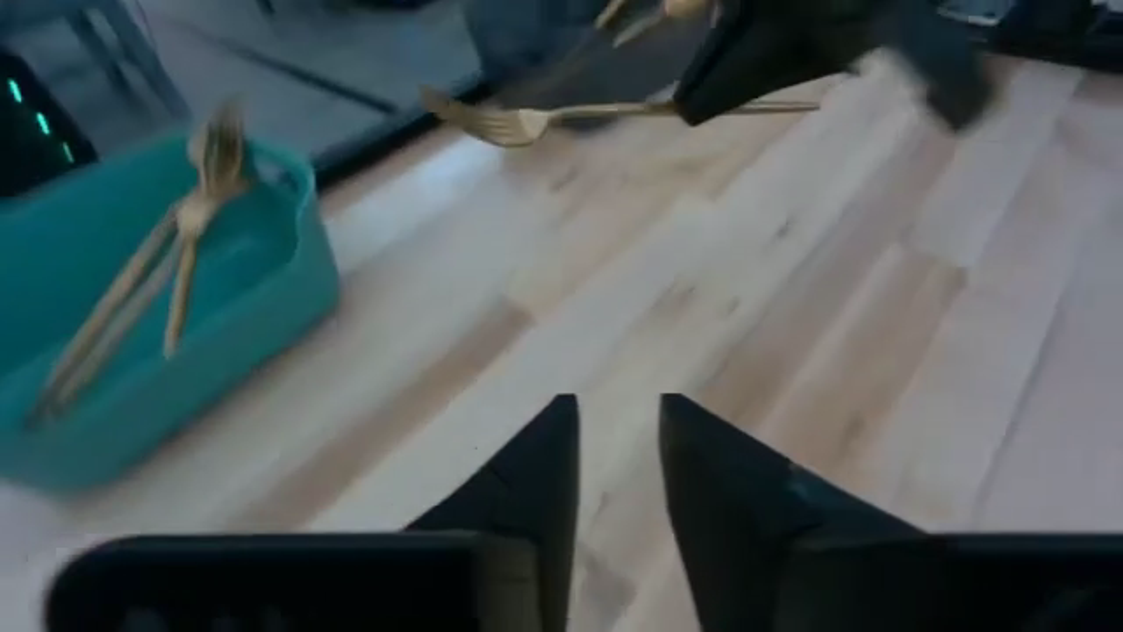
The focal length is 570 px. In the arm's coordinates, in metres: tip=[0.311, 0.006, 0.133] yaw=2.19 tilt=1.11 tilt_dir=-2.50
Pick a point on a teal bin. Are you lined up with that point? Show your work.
Teal bin: at (72, 230)
Where the gripper would land, going straight down: below the image
Error right in the image ~ -0.305 m
Error up in the image ~ 0.204 m
Image right, in the arm's axes = (cos(yaw), sin(yaw)) = (cos(2.19), sin(2.19)) = (-0.580, 0.814)
Image up, in the arm's axes = (-sin(yaw), cos(yaw)) = (-0.814, -0.580)
Move = error right * image right + error up * image up = -0.305 * (-0.580, 0.814) + 0.204 * (-0.814, -0.580) = (0.011, -0.367) m
Goal = tip + move = (0.311, 0.006) + (0.011, -0.367) = (0.322, -0.361) m
Length of the move = sqrt(0.011**2 + (-0.367)**2) = 0.367 m
Lined up (within 0.02 m)? 0.367 >= 0.02, so no
